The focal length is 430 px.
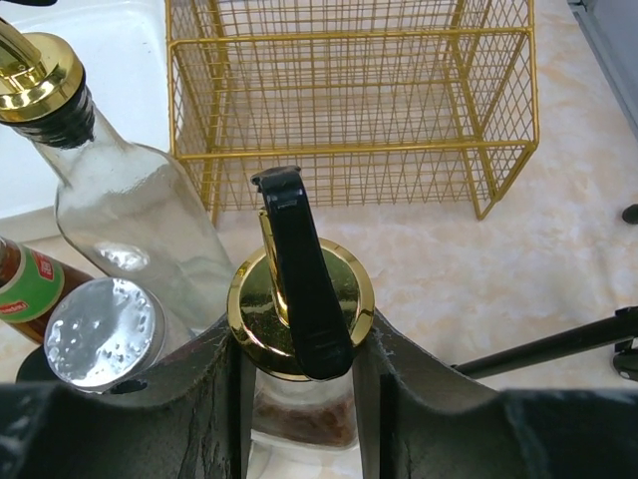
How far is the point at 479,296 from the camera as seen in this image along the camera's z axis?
373mm

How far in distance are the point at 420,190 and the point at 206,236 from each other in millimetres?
237

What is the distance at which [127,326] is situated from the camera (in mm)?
213

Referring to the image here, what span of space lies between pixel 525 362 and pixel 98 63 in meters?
0.549

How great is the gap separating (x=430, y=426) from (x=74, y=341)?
0.212 metres

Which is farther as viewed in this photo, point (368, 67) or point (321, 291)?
point (368, 67)

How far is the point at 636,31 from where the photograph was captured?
0.521m

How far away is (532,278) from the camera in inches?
14.93

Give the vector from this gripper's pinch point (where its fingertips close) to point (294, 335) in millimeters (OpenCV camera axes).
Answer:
(-1, 0, -54)

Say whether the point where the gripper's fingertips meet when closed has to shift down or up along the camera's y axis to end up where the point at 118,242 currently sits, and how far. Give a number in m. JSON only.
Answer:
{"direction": "up", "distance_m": 0.020}

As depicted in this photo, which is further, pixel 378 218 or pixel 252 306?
pixel 378 218

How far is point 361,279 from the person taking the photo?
11.2 centimetres

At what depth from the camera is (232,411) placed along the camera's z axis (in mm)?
93

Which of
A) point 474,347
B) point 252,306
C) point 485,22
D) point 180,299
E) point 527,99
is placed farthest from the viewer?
point 527,99

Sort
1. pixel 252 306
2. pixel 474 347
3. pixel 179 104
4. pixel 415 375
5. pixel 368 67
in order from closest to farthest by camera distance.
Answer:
pixel 415 375 < pixel 252 306 < pixel 179 104 < pixel 474 347 < pixel 368 67

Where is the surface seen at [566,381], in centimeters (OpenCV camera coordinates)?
(19.7, 11.3, 33.9)

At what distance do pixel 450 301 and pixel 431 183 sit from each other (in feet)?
0.402

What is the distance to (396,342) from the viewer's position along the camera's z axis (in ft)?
0.325

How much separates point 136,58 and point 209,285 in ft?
1.229

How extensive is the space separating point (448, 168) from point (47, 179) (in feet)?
1.346

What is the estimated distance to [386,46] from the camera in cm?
51.7

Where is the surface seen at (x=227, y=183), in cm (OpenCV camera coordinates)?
(-9.1, -5.6, 43.0)

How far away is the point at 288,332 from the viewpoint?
4.00 inches

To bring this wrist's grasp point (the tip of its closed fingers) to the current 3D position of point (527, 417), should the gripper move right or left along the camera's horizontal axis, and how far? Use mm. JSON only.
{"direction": "right", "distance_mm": 22}

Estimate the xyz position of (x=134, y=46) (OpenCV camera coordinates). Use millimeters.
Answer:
(-228, -237, 527)

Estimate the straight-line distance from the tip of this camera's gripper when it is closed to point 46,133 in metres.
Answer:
0.109
